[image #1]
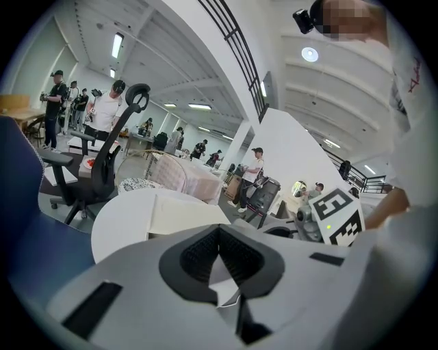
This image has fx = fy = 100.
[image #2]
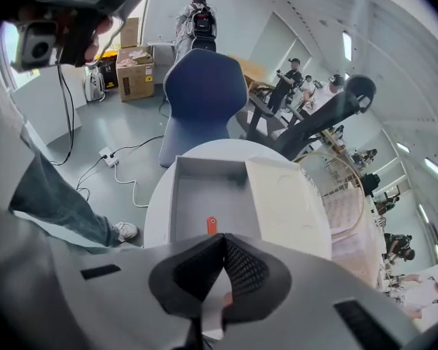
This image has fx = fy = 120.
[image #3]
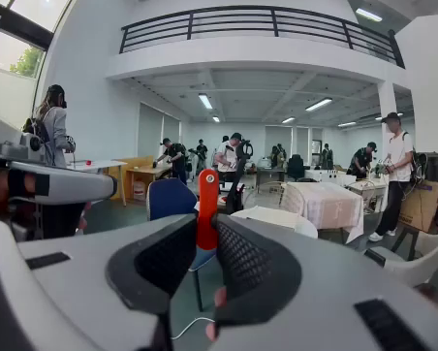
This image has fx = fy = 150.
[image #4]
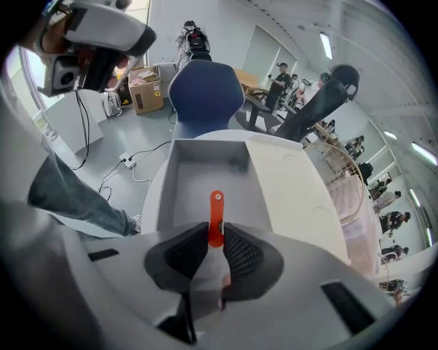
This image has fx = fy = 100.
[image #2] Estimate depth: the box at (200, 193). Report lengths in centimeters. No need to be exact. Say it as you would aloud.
twenty-one centimetres

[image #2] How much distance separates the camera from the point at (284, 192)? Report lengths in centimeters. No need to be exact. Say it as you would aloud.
eighteen centimetres

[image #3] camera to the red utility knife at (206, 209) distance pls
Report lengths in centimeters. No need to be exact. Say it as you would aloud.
eleven centimetres

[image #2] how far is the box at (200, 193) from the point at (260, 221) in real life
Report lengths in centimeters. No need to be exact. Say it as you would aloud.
eleven centimetres

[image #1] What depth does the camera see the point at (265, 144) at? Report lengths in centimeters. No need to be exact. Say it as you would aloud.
three hundred thirty-seven centimetres

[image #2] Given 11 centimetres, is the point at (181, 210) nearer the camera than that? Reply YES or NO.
NO

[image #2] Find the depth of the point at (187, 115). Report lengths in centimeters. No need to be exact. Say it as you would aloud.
sixty-three centimetres

